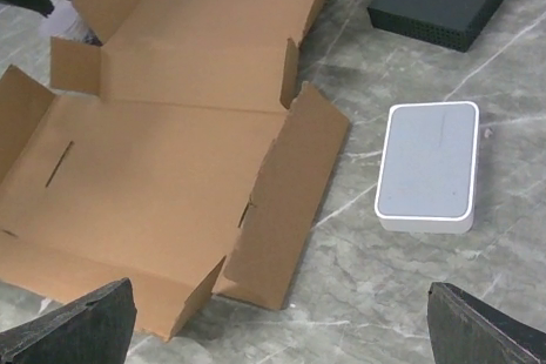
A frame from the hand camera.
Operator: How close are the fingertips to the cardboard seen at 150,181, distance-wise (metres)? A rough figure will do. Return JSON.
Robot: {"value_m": 0.39}
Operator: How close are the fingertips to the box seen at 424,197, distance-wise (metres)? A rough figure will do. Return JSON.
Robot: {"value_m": 0.24}
